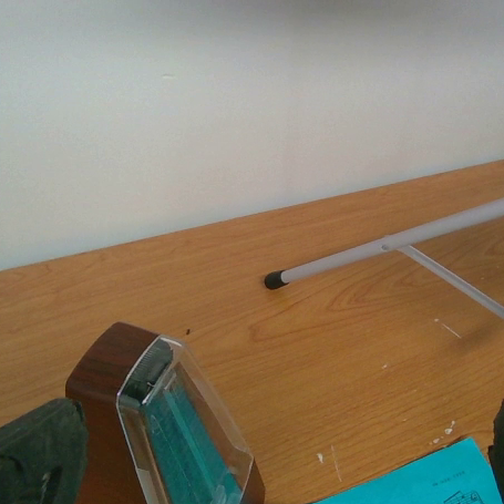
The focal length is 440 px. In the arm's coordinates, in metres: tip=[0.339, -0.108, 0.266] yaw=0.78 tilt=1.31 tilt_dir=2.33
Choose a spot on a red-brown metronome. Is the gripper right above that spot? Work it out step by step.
Red-brown metronome: pixel (168, 442)
Spot straight below the gripper: below the image
Offset right in the image ≈ -0.046 m
Offset up in the image ≈ 0.044 m
Image right, in the arm's axes = (cos(yaw), sin(yaw)) = (cos(0.78), sin(0.78)) = (0.711, 0.703)
Image up, in the arm's axes = (-sin(yaw), cos(yaw)) = (-0.703, 0.711)
Move = offset right * image right + offset up * image up = -0.046 * (0.711, 0.703) + 0.044 * (-0.703, 0.711) = (-0.064, -0.001) m
Target = tip + move = (0.339, -0.108) + (-0.064, -0.001) = (0.275, -0.109) m
Distance to move = sqrt((-0.064)^2 + (-0.001)^2) = 0.064 m
Lined up (within 0.02 m)? 0.064 >= 0.02, so no
